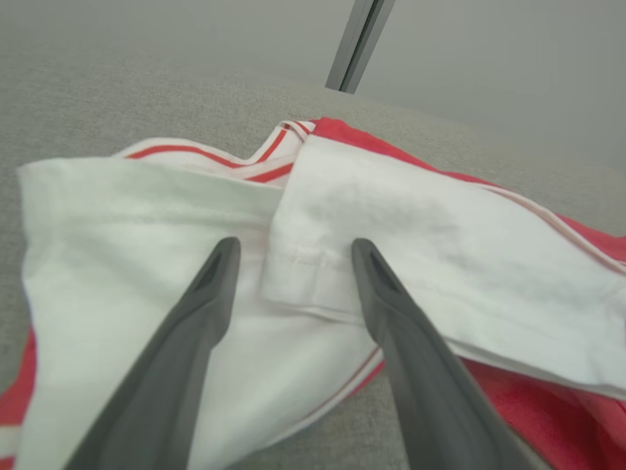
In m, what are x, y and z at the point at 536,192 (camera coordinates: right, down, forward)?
(0.190, -0.036, 0.270)

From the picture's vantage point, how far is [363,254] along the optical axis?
97mm

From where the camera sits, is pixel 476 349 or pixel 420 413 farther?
pixel 476 349

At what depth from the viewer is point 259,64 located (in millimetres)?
550

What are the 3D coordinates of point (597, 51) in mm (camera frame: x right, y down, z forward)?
(558, -358, 597)

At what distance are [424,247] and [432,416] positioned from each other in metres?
0.061

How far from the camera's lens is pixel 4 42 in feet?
0.658

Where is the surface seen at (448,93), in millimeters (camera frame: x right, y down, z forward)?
(275, -289, 642)

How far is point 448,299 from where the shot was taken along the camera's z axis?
0.105 metres

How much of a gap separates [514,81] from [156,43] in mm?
679

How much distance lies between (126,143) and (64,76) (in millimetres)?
83

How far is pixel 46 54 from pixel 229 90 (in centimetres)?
12.4

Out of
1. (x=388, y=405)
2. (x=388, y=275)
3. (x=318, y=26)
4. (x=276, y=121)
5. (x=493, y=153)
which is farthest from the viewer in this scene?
(x=318, y=26)

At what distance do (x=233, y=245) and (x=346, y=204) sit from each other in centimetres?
4.0

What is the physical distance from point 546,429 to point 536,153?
0.335m

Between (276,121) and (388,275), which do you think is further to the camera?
(276,121)

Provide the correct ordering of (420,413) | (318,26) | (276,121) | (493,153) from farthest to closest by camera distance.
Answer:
(318,26) → (493,153) → (276,121) → (420,413)

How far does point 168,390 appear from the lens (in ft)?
0.203

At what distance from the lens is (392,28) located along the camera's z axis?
541mm

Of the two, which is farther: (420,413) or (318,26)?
(318,26)

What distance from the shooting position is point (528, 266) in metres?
0.114

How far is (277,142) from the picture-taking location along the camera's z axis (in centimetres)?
19.6

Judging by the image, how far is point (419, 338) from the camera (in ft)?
0.235
